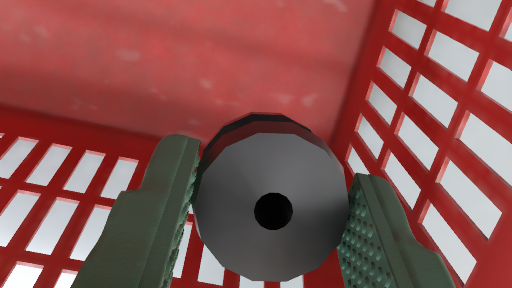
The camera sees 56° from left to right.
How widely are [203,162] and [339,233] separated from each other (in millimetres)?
40

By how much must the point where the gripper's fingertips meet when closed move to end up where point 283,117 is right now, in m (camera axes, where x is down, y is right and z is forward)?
(-0.016, 0.004, 0.006)

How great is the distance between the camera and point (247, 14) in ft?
1.12

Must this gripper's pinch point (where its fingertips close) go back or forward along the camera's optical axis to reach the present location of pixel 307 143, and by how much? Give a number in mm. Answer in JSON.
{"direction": "back", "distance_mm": 25}

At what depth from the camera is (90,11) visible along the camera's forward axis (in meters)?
0.34

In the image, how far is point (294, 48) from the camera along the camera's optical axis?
13.80 inches

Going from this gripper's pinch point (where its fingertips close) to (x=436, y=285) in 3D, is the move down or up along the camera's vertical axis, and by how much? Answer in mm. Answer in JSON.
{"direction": "down", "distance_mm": 19}

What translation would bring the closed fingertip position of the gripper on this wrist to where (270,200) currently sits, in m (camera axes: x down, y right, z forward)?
(0.009, 0.000, 0.003)

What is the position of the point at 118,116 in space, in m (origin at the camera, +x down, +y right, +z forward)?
(-0.021, -0.107, 0.375)

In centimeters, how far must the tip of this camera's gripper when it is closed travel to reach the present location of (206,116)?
23.4

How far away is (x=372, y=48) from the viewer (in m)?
0.33

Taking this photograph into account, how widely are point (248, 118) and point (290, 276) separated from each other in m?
0.05

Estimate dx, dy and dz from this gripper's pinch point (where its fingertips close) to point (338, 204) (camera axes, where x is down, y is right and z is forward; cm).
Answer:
(0.7, 1.7, -2.3)

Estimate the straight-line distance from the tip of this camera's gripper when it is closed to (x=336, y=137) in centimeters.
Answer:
23.4

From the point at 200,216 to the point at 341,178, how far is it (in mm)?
37

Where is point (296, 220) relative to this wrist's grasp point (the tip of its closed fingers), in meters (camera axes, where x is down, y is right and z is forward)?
(0.011, 0.006, -0.024)

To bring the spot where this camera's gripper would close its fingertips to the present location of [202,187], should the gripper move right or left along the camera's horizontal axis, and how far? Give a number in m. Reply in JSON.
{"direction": "left", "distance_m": 0.018}

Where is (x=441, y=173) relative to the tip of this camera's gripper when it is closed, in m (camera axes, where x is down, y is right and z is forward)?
(0.006, 0.085, 0.084)

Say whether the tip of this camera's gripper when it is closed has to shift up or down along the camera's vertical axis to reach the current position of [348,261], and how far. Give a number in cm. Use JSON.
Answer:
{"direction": "down", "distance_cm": 2.2}

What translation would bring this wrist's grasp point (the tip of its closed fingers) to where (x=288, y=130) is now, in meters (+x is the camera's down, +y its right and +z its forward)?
(-0.011, 0.004, -0.023)
